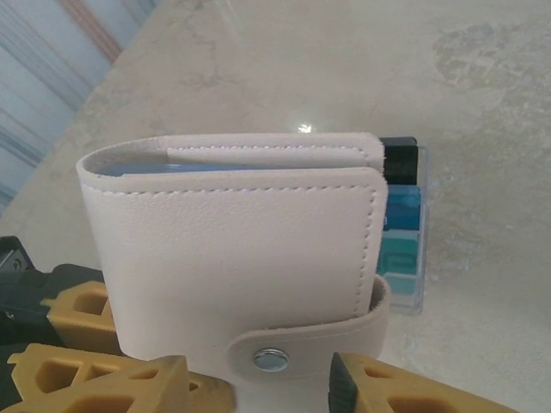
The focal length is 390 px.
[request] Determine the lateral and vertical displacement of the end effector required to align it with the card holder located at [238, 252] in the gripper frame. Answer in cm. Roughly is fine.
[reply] left: 1 centimetre and up: 3 centimetres
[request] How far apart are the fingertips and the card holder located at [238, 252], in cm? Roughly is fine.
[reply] 3 centimetres
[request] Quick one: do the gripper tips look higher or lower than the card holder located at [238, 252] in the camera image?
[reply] lower
